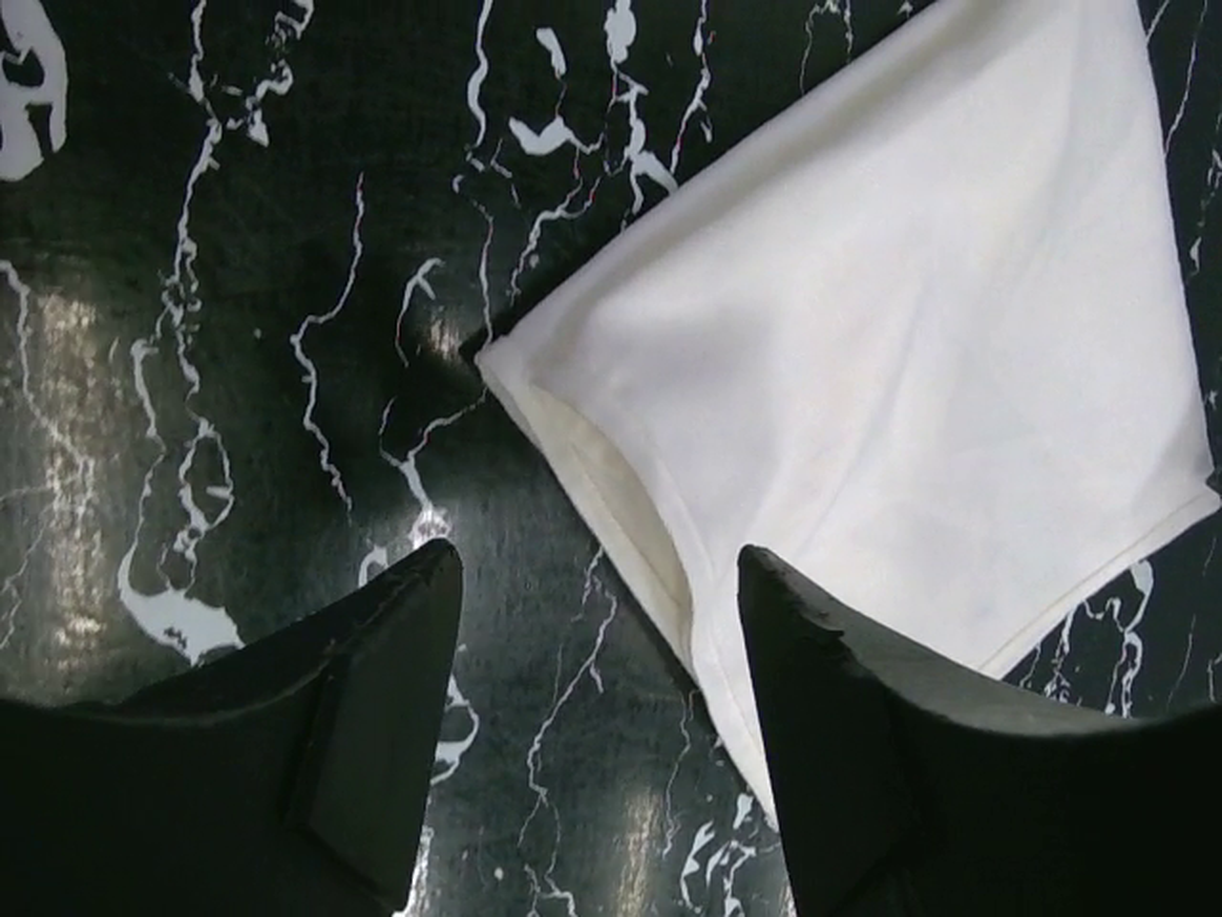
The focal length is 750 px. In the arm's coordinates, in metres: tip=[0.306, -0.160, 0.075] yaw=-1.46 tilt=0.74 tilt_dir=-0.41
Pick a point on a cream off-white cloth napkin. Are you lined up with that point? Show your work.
Cream off-white cloth napkin: pixel (888, 354)
Where the gripper would land if it went straight down: (508, 482)
Gap right in the image ≈ 0.124 m
Gap up in the image ≈ 0.033 m
Image right, in the arm's axes = (cos(yaw), sin(yaw)) = (cos(-1.46), sin(-1.46)) = (0.111, -0.994)
Image up, in the arm's axes = (-sin(yaw), cos(yaw)) = (0.994, 0.111)
Move = gap right * image right + gap up * image up = 0.124 * (0.111, -0.994) + 0.033 * (0.994, 0.111) = (0.047, -0.120) m
Goal = tip + move = (0.306, -0.160) + (0.047, -0.120) = (0.353, -0.280) m
Distance to move = sqrt(0.047^2 + (-0.120)^2) = 0.129 m
Lined up (within 0.02 m)? 0.129 >= 0.02, so no
